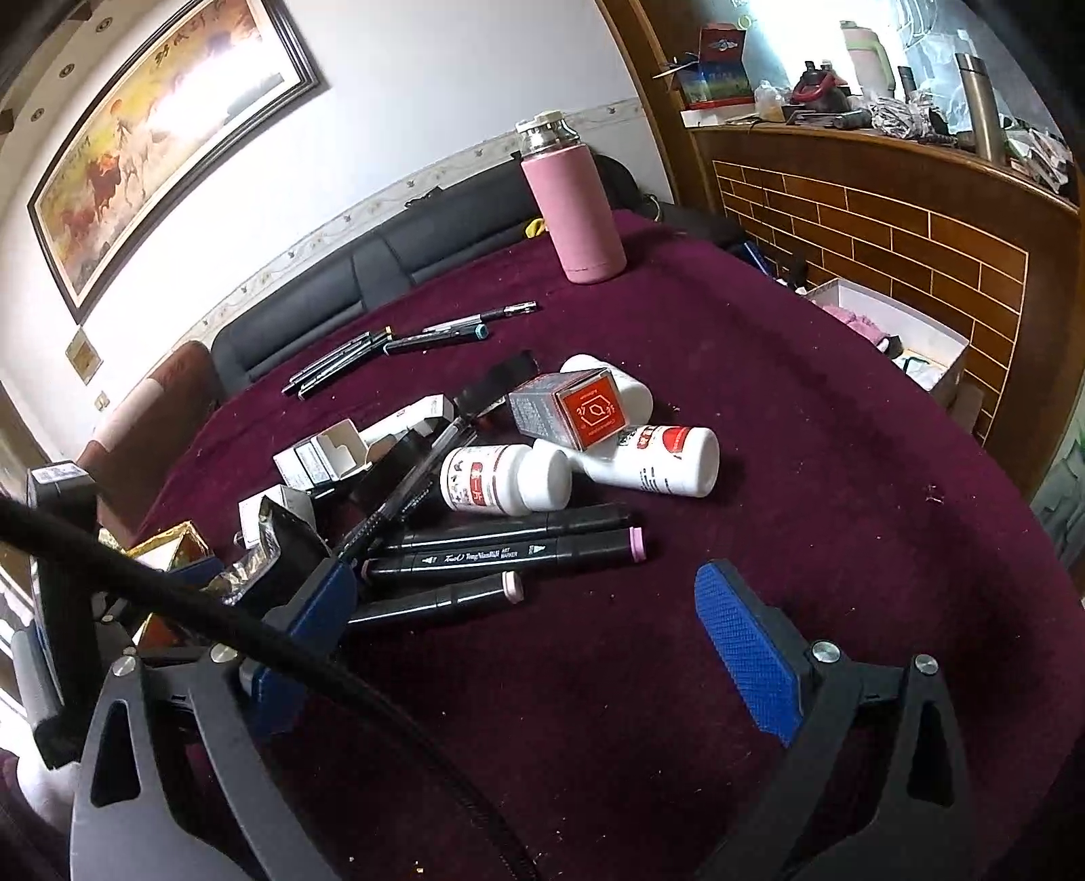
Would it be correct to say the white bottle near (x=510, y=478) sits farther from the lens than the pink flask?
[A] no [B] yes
[A] no
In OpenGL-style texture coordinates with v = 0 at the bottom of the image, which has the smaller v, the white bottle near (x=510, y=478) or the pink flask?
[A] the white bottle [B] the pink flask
[A] the white bottle
